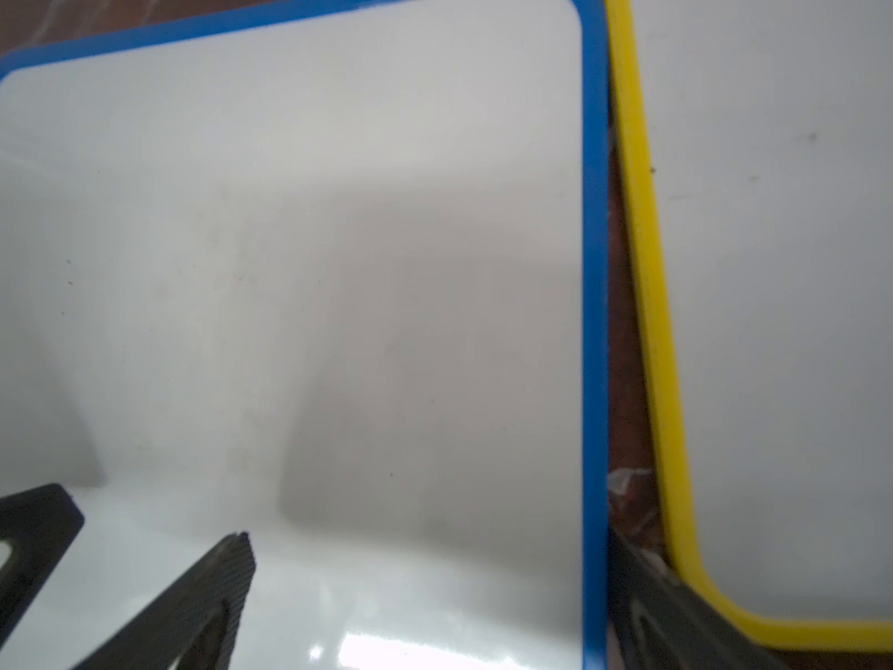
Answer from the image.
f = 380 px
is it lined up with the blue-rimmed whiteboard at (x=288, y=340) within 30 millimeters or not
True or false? false
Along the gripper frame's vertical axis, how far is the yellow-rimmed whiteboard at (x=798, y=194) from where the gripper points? 76 millimeters up
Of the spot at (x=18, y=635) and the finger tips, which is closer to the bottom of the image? the spot at (x=18, y=635)
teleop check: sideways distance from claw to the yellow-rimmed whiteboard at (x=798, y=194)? 88 millimeters right
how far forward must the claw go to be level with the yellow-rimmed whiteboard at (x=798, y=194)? 31 millimeters
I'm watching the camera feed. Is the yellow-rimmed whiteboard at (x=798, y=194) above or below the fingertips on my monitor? above
